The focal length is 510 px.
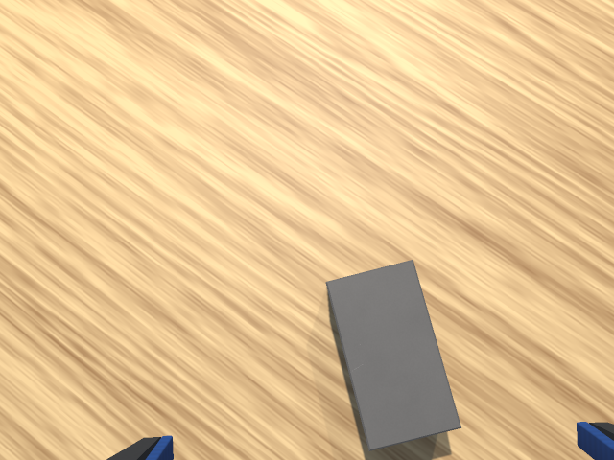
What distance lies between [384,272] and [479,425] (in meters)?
0.111

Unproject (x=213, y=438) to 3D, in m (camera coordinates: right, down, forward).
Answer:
(-0.055, 0.122, 0.301)

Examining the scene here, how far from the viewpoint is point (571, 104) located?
323mm

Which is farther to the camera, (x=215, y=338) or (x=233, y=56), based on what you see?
(x=233, y=56)

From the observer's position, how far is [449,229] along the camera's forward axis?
0.314 meters

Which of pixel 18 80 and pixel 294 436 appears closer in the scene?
pixel 294 436

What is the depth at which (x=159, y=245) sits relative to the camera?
12.67 inches

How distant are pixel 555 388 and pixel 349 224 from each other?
0.152m

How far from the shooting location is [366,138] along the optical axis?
32.6 centimetres

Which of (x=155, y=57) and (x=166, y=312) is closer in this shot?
(x=166, y=312)

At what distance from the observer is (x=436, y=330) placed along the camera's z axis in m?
0.305

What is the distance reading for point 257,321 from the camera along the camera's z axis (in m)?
0.311

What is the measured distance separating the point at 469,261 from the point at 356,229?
7.1cm

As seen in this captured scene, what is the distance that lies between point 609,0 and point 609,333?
212mm

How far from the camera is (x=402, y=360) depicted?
0.851ft

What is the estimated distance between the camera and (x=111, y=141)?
33.5cm

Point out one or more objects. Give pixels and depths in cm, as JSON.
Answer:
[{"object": "block", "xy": [392, 356], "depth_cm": 26.0}]

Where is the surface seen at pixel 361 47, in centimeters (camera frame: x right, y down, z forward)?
(3.5, -11.9, 33.6)
